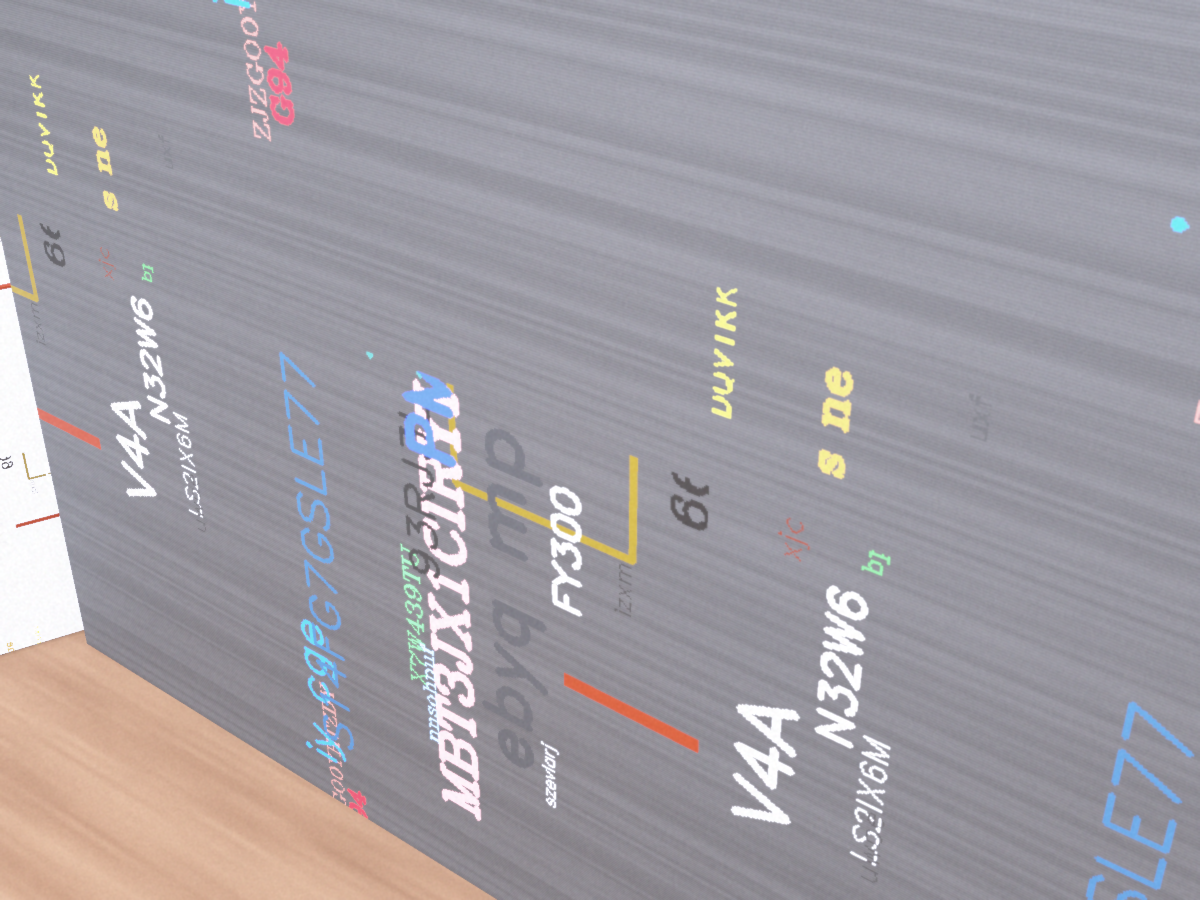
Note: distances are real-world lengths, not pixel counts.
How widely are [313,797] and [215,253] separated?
0.118 meters

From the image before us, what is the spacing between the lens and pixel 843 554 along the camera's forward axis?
0.201 m

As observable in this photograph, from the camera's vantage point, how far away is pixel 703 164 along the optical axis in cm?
19.0

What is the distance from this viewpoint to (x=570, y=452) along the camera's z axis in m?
0.227

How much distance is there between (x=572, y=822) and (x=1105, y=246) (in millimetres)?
146

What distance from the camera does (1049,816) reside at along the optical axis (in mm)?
197

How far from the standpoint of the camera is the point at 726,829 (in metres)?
0.239

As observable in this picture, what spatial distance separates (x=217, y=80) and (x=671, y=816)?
138mm

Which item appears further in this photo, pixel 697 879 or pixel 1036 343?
pixel 697 879

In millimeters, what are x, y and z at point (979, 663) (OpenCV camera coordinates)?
(48, 27, 194)

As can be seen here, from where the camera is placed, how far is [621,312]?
209mm

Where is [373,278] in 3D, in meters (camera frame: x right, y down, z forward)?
(-0.035, -0.027, 0.239)

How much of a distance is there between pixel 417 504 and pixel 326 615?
0.144ft

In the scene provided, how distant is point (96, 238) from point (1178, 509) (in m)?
0.201

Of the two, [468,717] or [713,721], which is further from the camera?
[468,717]

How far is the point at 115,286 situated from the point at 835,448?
0.155 m

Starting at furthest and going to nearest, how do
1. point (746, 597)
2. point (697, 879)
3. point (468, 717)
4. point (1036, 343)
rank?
point (468, 717), point (697, 879), point (746, 597), point (1036, 343)

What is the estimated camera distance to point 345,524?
271mm

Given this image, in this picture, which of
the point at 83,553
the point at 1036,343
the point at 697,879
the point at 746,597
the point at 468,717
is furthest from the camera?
the point at 83,553

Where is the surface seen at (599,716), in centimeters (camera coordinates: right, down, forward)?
(0.0, 4.3, 24.8)

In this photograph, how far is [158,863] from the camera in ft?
0.982

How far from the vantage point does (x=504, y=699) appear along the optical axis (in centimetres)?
26.2
